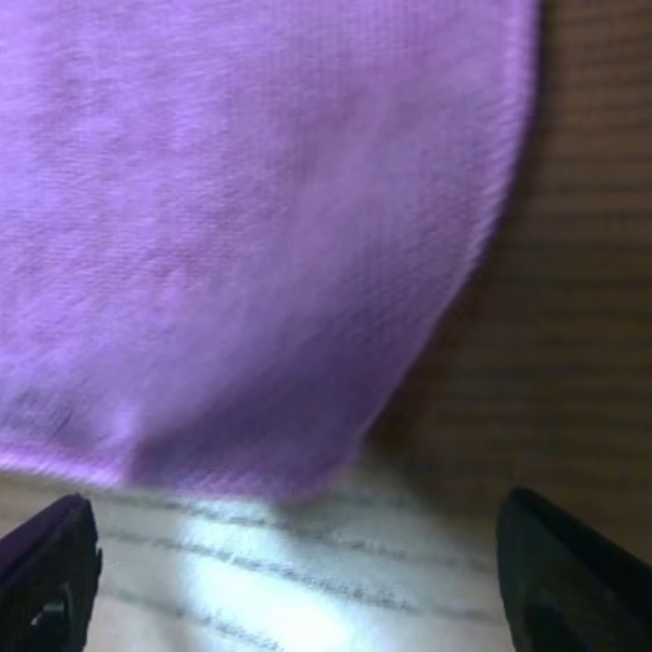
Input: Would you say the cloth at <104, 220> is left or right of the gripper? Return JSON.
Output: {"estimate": "left"}
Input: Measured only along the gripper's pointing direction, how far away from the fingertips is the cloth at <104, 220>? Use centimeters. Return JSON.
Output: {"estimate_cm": 5.3}
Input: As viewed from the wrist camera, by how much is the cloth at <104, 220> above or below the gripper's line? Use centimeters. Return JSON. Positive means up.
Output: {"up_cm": 3.9}
